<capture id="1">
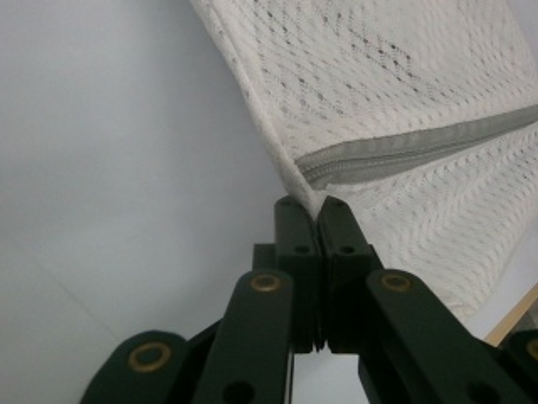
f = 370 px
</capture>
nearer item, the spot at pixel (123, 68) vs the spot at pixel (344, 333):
the spot at pixel (344, 333)
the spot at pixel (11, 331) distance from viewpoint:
114 mm
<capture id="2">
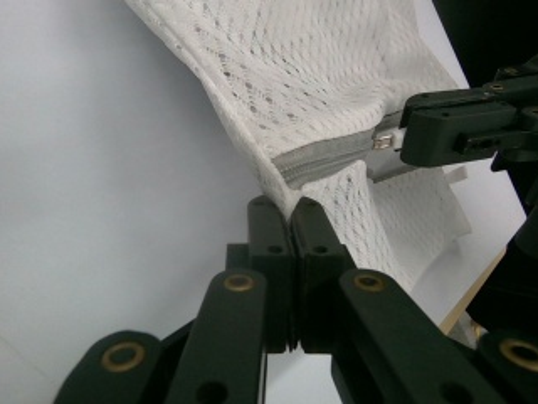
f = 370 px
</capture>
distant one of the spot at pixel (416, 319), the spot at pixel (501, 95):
the spot at pixel (501, 95)
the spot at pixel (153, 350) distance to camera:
56 mm
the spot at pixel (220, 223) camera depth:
180 mm
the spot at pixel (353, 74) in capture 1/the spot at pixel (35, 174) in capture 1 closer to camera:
the spot at pixel (35, 174) in capture 1
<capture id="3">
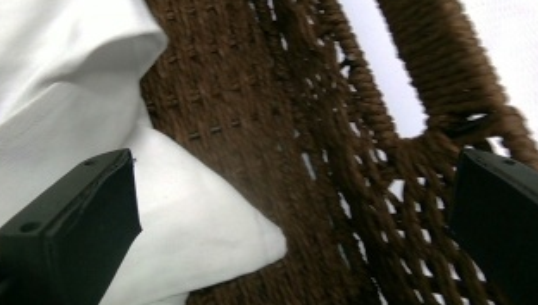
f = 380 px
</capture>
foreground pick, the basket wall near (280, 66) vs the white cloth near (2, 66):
the white cloth
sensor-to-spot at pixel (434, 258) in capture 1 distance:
196 mm
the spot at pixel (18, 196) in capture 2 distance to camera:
127 mm
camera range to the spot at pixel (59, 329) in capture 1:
121 mm
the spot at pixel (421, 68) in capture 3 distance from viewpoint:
137 mm
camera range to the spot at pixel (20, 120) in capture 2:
133 mm
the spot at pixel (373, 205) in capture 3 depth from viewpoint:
174 mm
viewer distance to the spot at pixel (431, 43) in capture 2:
385 mm
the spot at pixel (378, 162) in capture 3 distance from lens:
166 mm
